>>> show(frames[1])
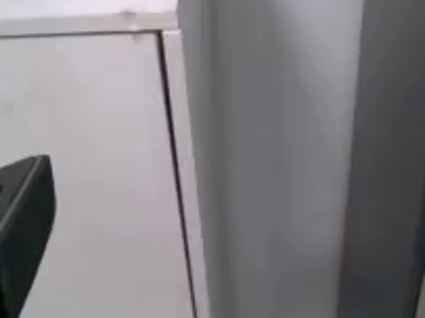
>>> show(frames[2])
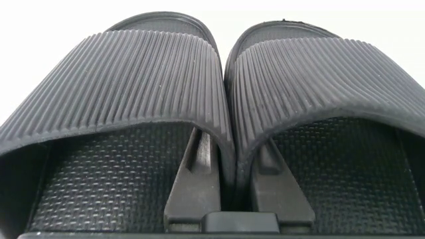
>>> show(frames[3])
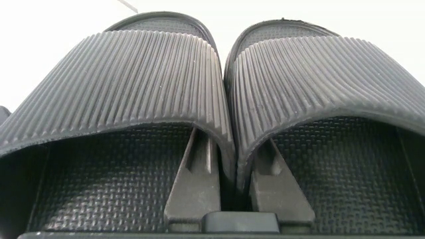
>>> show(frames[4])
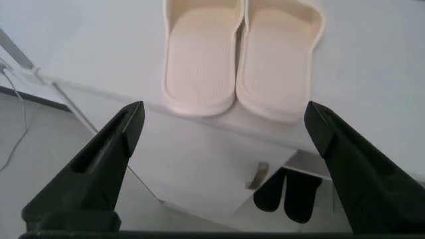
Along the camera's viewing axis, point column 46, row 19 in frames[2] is 23 centimeters out.
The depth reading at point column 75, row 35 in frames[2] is 24 centimeters.
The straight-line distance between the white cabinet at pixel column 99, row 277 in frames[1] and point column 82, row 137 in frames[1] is 13 centimeters.
